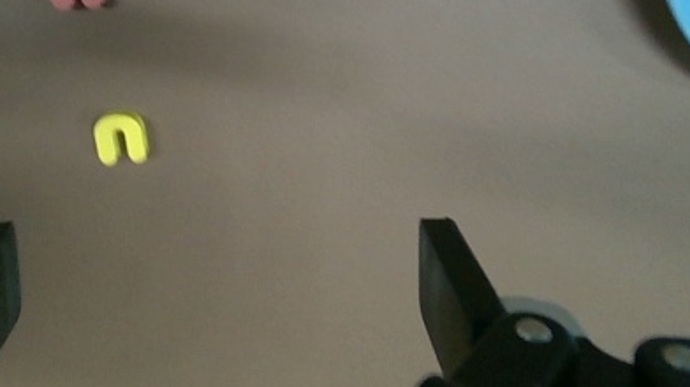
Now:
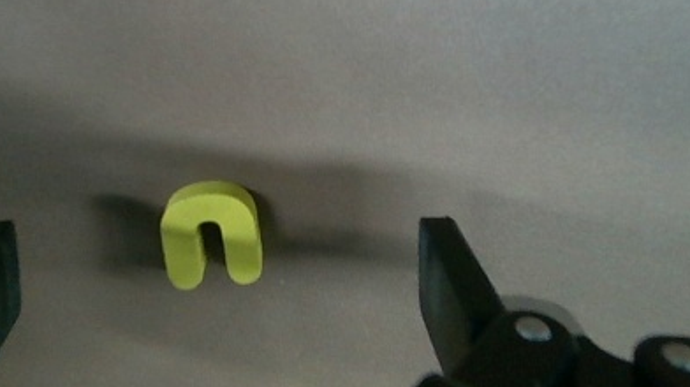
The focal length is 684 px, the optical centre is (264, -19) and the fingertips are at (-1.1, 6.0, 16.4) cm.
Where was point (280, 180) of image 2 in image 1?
[159, 106]
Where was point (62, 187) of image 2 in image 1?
[44, 112]
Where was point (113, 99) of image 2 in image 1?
[69, 68]
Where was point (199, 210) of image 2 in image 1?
[113, 124]
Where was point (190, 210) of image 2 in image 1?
[109, 124]
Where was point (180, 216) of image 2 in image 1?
[104, 127]
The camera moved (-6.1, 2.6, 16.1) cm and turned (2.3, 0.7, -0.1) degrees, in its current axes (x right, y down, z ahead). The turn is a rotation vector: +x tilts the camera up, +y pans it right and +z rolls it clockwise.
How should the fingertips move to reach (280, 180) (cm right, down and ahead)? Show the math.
Same point in image 1: (159, 106)
Lens distortion: small
Corrected for the turn = (159, 106) rotated by (-2.3, -0.7, 0.1) degrees = (149, 135)
Shift in x = 149 - 280 = -131 px
Pixels from centre = 149 - 264 = -115 px
Depth = (focal length * move right - pixels from centre * move ahead) / shift = (684 * (-6.1) - (-115) * 16.1) / (-131) = (-4172.4 - (-1851.5)) / (-131) = -2320.9 / (-131) = 17.7 cm
Right of the camera = (x - centre x) * depth / focal length = (280 - 264) * 17.7 / 684 = 0.4 cm
Down from the camera = (y - centre y) * depth / focal length = (180 - (-19)) * 17.7 / 684 = 5.1 cm
Offset = (right, down, depth) - fingertips = (0.4, 5.1, 17.7) - (-1.1, 6.0, 16.4) = (1.5, -0.9, 1.3) cm
If I closed now, would that point be between the fingertips? maybe
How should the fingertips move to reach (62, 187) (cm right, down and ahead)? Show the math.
Same point in image 1: (44, 112)
Lens distortion: small
Corrected for the turn = (44, 112) rotated by (-2.3, -0.7, 0.1) degrees = (33, 141)
Shift in y = 141 - 187 = -46 px
Pixels from centre = 141 - (-19) = 160 px
Depth = (focal length * move down - pixels from centre * move ahead) / shift = (684 * 2.6 - 160 * 16.1) / (-46) = (1778.4 - 2576) / (-46) = -797.6 / (-46) = 17.3 cm
Right of the camera = (x - centre x) * depth / focal length = (62 - 264) * 17.3 / 684 = -5.1 cm
Down from the camera = (y - centre y) * depth / focal length = (187 - (-19)) * 17.3 / 684 = 5.2 cm
Offset = (right, down, depth) - fingertips = (-5.1, 5.2, 17.3) - (-1.1, 6.0, 16.4) = (-4.0, -0.8, 0.9) cm
If I closed now, would that point be between the fingertips? maybe
